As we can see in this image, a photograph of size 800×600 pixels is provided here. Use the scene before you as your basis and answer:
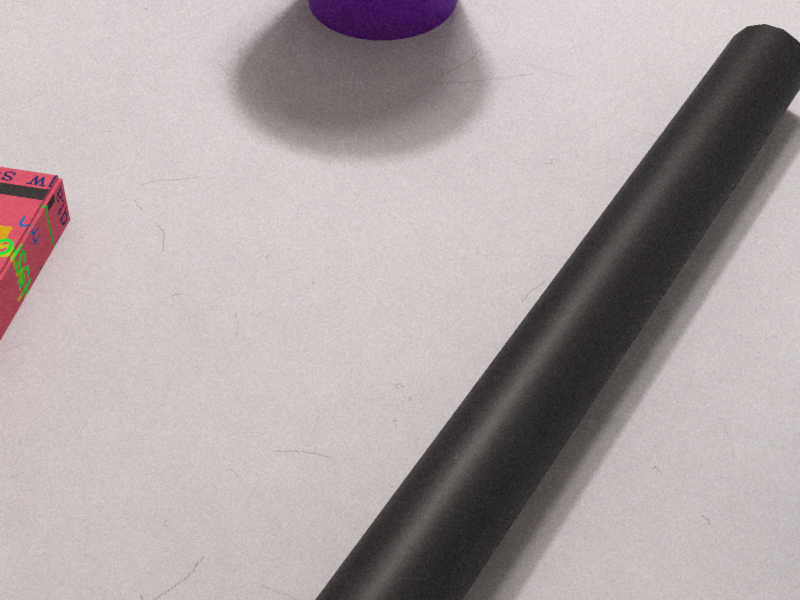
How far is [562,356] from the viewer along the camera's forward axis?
359 mm

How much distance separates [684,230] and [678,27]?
0.122 meters

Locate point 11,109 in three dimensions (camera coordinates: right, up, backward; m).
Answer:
(-0.116, 0.057, -0.467)

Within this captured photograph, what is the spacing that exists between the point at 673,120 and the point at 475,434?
132 mm

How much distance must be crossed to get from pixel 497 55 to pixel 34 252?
16.0 centimetres

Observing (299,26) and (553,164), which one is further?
(299,26)

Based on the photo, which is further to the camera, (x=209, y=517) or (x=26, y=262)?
(x=26, y=262)

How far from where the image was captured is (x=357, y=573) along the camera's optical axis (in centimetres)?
31.6

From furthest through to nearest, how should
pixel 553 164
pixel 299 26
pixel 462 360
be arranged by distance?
pixel 299 26, pixel 553 164, pixel 462 360

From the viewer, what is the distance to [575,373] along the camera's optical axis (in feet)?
1.176

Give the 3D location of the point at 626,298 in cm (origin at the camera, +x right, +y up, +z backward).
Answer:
(5.5, 0.0, -37.6)

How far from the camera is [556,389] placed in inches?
13.91

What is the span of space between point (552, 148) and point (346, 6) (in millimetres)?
83

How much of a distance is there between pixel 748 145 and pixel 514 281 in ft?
0.246

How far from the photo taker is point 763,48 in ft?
1.458

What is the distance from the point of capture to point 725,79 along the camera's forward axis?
17.08 inches

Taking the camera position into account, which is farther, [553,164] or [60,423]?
[553,164]

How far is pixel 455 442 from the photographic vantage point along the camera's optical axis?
0.340 m

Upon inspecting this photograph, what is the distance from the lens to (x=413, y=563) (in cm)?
31.7

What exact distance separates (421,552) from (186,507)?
6.7 cm

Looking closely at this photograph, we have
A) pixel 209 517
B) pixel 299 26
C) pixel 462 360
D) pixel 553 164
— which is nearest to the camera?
pixel 209 517

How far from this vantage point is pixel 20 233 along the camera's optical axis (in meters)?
0.403

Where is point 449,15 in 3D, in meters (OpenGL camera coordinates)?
(0.016, 0.091, -0.500)
